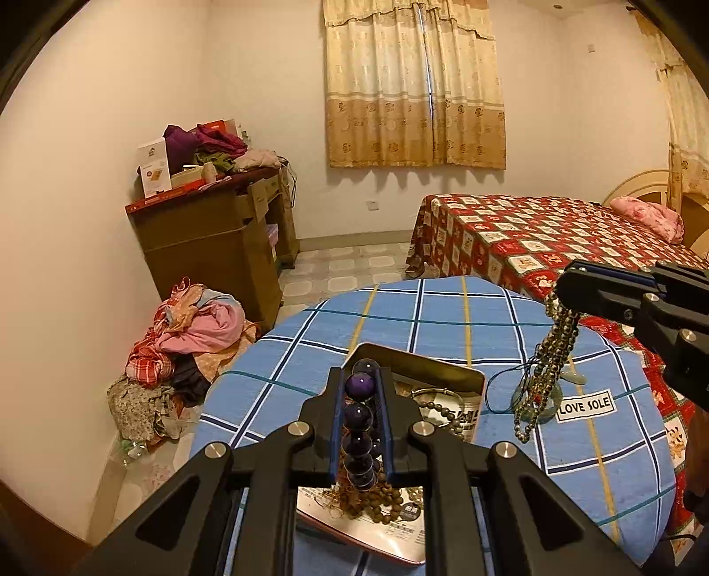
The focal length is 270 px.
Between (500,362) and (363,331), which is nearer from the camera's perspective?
(500,362)

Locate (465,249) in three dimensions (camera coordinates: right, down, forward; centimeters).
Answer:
(37.2, -19.3, 88.1)

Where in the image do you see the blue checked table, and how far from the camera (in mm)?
[443,310], 412 mm

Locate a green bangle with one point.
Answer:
[554,408]

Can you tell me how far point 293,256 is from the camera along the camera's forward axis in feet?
6.699

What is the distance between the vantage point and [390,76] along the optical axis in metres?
1.494

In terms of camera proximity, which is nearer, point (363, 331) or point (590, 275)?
point (590, 275)

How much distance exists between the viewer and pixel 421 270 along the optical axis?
1.537m

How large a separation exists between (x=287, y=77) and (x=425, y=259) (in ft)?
5.684

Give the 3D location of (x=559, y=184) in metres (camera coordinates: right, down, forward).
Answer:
(1.991, -1.186, 1.937)

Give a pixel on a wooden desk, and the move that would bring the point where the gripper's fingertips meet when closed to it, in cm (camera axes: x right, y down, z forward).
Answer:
[212, 234], offset (-61.1, -33.4, 88.0)

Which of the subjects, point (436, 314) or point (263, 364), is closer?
point (263, 364)

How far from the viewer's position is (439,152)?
182.5 cm

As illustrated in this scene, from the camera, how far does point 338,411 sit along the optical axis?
8.8 centimetres

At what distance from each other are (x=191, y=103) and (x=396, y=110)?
148.5cm

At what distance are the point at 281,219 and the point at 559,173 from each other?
2589mm

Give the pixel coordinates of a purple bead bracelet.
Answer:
[359, 412]

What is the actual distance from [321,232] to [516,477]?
231.8 centimetres

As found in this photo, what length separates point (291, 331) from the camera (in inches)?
15.40

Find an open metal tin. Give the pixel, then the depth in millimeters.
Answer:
(461, 377), 269 millimeters

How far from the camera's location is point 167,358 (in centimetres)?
87.2

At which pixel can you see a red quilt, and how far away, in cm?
[531, 239], 68.6 cm

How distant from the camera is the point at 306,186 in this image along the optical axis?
2007mm
